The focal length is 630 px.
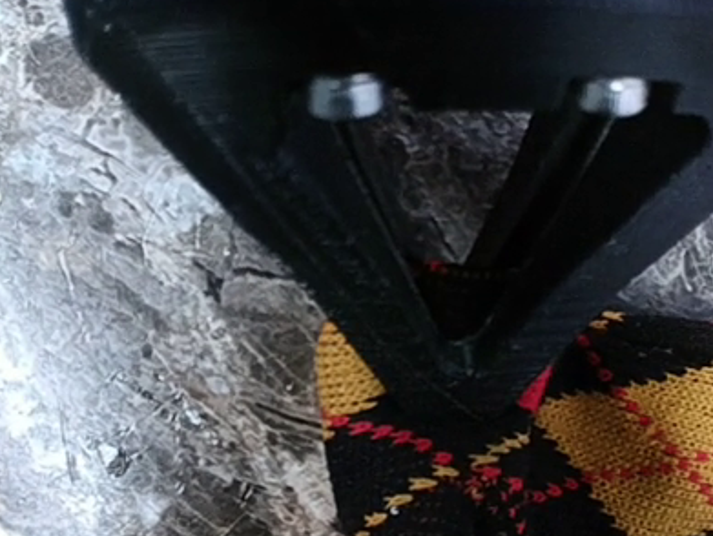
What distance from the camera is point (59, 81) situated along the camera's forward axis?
8.5cm

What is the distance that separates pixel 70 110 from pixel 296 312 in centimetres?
4.6

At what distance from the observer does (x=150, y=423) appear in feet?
0.29

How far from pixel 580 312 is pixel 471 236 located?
32 mm

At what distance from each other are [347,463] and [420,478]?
10 mm

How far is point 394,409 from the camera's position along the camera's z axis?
8.5cm

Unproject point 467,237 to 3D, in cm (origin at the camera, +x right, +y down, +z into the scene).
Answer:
(1.7, -0.5, 9.6)

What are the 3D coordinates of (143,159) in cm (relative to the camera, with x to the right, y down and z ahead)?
(-3.2, -1.5, 8.7)

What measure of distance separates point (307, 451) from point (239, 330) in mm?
21

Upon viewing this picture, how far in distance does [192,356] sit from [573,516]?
0.07 meters

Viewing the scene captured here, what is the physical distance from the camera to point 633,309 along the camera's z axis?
0.333ft

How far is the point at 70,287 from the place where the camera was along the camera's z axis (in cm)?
8.6

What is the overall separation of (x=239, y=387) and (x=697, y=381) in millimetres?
74

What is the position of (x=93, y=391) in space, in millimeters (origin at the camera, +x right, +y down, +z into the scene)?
(-39, 18, 87)

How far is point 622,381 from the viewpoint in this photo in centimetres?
9.4

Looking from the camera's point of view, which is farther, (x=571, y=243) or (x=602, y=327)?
(x=602, y=327)

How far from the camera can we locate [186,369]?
89 millimetres

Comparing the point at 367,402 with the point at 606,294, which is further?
the point at 367,402

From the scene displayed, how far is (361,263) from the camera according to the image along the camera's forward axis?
0.183 feet

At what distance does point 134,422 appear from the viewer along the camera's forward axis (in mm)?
88
